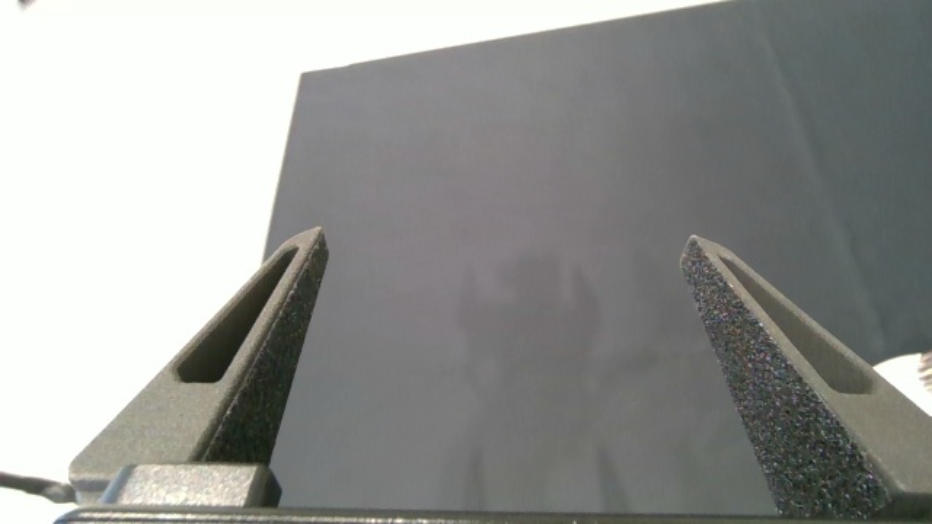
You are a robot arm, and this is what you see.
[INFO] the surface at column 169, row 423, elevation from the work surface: 35.9 centimetres.
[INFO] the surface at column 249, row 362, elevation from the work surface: 35.1 centimetres.
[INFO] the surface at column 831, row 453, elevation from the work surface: 33.6 centimetres.
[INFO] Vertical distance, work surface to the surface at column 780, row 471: 32.2 centimetres.
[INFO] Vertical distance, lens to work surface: 42.3 centimetres.
